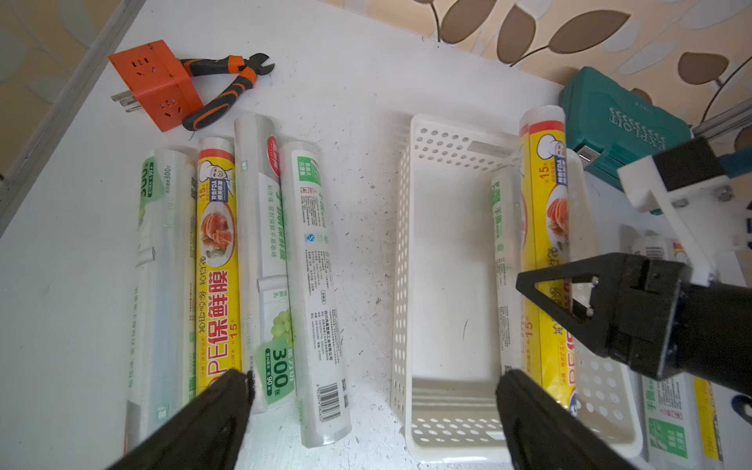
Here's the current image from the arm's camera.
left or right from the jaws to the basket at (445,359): right
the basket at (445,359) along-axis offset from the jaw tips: 16.2 centimeters
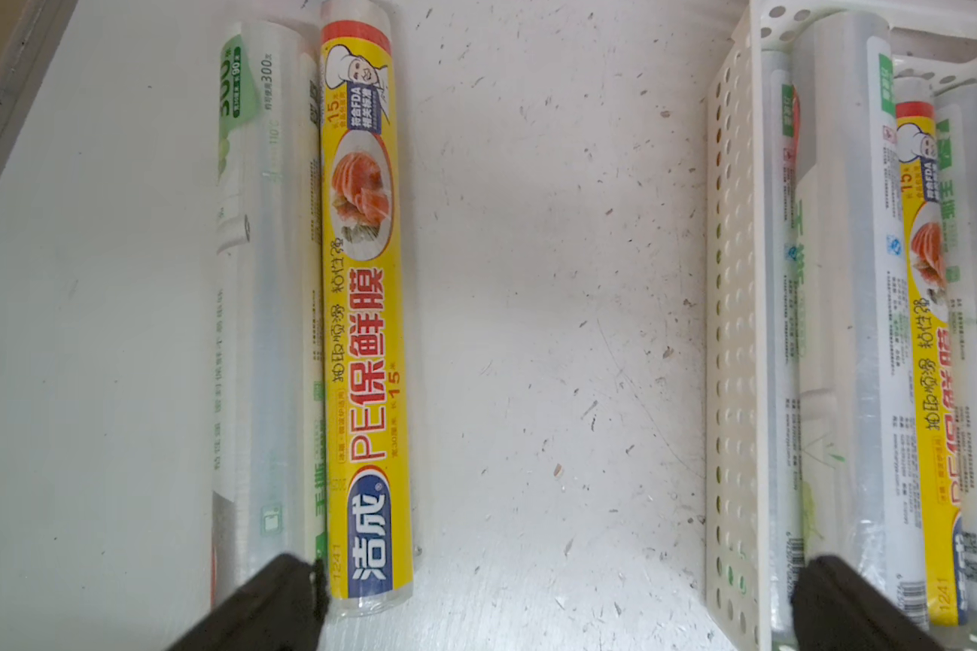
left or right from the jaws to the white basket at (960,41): right
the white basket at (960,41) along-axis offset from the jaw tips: 28.1 centimeters
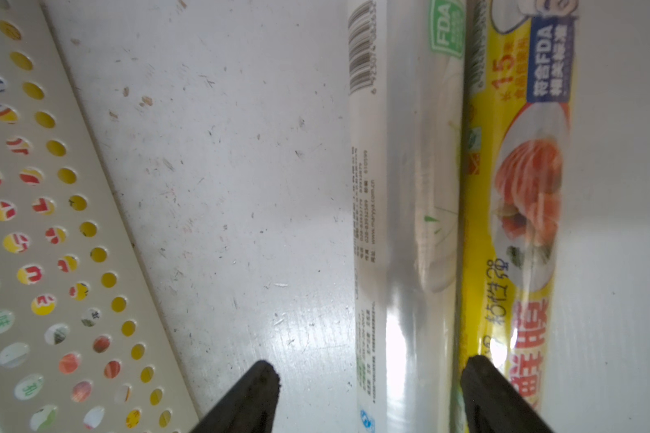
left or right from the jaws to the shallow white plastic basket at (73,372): left
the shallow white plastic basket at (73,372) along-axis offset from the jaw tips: 2.5 centimeters
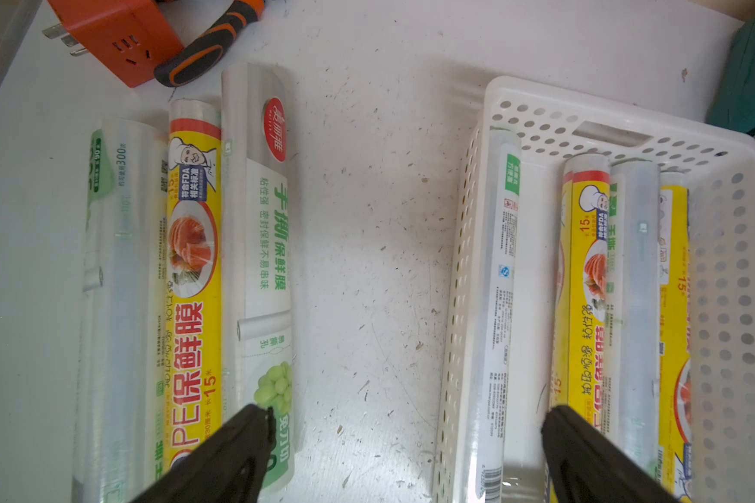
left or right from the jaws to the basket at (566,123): right
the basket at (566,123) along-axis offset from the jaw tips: 20.6 centimeters
